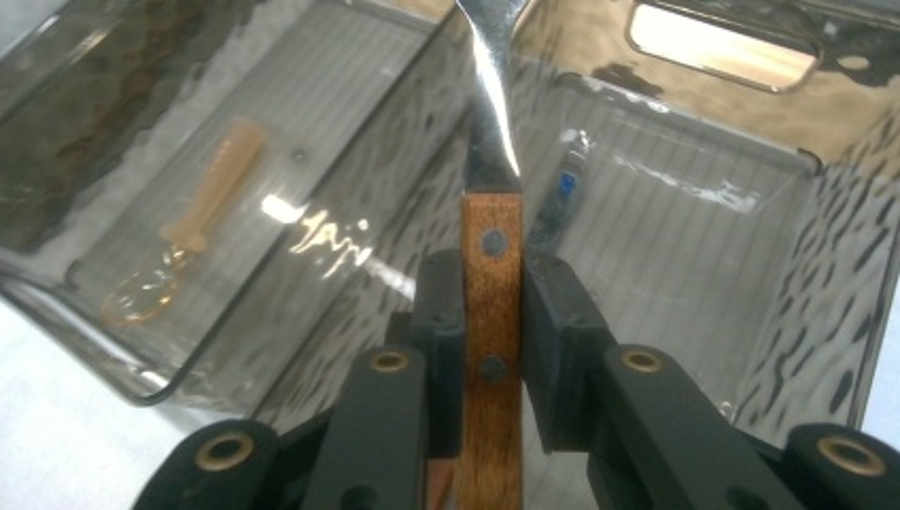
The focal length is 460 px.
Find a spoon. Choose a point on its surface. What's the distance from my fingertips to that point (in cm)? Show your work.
Where the fingertips would meet: at (485, 282), depth ≈ 11.2 cm
Spoon: at (145, 292), depth ≈ 24.4 cm
Ahead = object depth − fingertip depth = 24.4 − 11.2 = 13.2 cm
Right of the fingertips ≈ -17.1 cm
Down from the fingertips ≈ 1.3 cm
Total distance = √(ahead² + right² + down²) = √(13.2² + (-17.1)² + 1.3²) = 21.6 cm
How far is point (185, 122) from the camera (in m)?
0.280
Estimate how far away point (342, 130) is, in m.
0.277
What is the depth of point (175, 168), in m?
0.278
